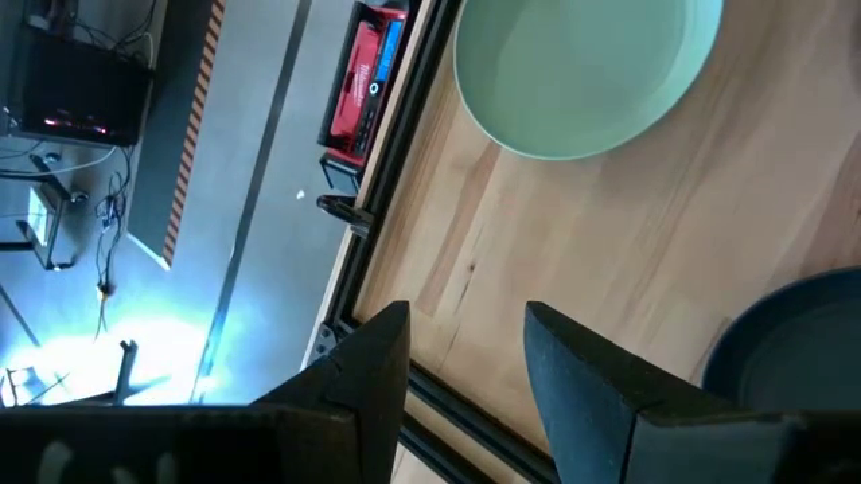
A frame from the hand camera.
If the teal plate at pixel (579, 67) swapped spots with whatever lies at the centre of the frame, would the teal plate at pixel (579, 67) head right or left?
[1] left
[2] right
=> 1
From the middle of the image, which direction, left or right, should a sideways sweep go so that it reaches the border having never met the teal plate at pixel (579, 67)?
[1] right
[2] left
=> 2
